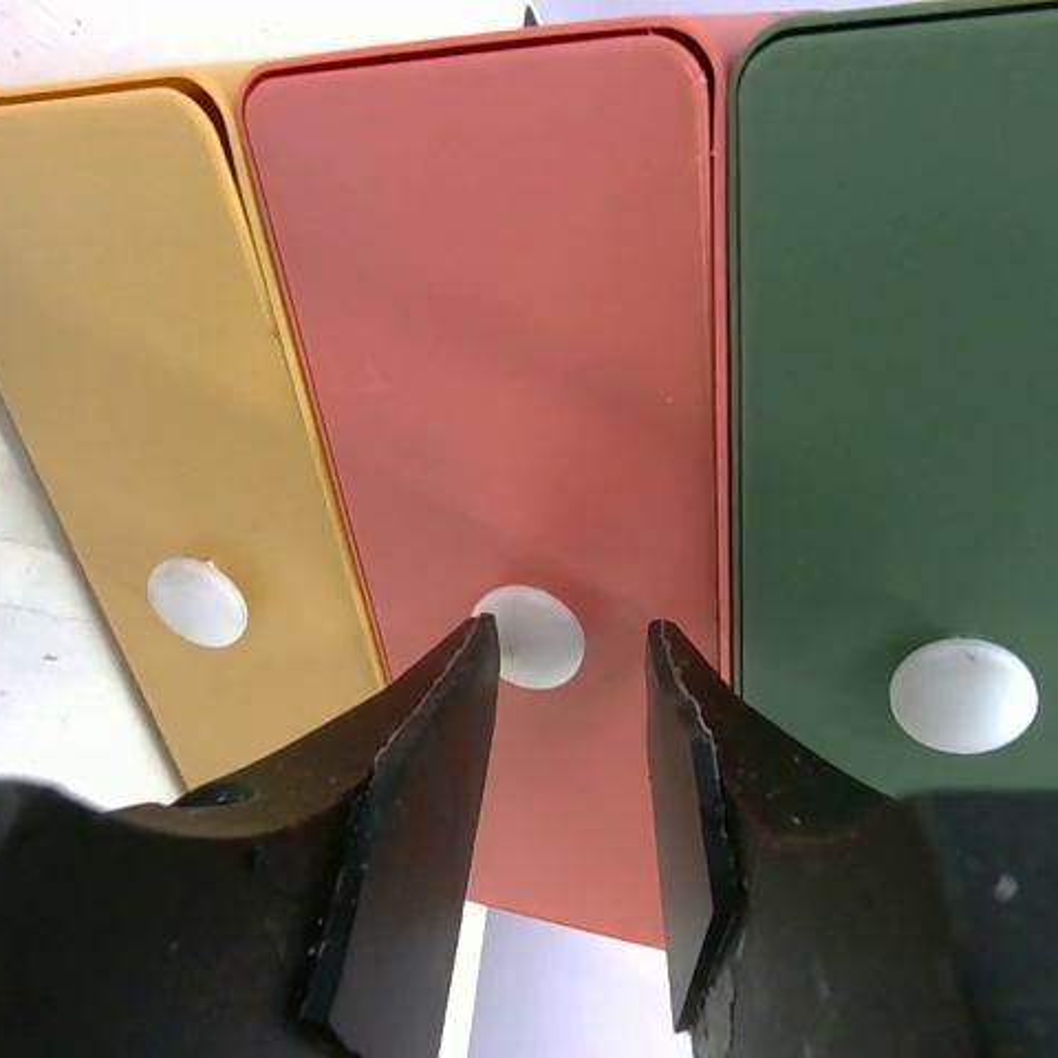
Q1. Camera-to-green drawer near (x=1023, y=230) range?
A1. 4.0 in

Q2. Teleop here, how wide is the white round knob near (x=964, y=695) so I can set the jaws?
A2. 0.8 in

Q3. How far does the white round knob near (x=964, y=695) lie from the point of view of this shot?
A3. 5.2 in

Q4. Now find how far the green drawer near (x=1023, y=230) is from the white round knob near (x=964, y=695).
A4. 2.7 in

